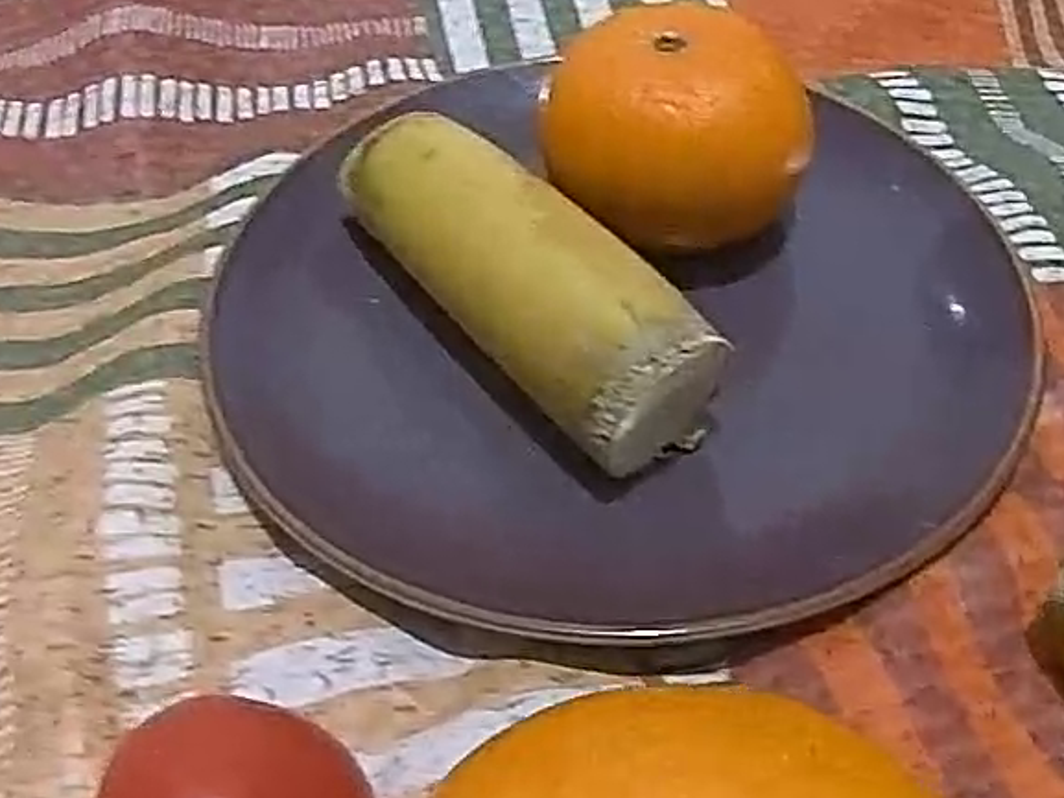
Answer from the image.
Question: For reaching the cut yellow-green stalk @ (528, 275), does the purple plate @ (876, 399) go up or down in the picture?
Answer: up

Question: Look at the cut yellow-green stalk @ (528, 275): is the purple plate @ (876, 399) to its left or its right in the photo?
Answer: right

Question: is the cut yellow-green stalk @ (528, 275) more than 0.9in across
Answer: yes

